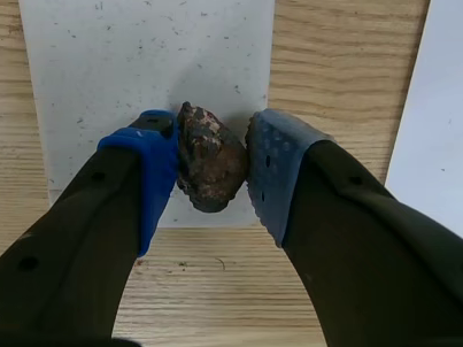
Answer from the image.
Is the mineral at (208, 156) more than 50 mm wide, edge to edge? no
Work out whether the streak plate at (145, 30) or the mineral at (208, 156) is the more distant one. the mineral
